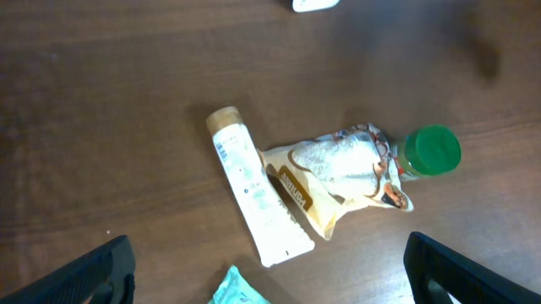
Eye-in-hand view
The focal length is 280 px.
Operator: Which is nearer the left edge of the frame, the packet @ column 335, row 170 or the ribbed green plastic lid?
Robot: the packet
Operator: For a viewer looking at a mirror reflection of this photo, which item sits on the right-hand side, the packet @ column 335, row 170 or the ribbed green plastic lid?
Robot: the packet
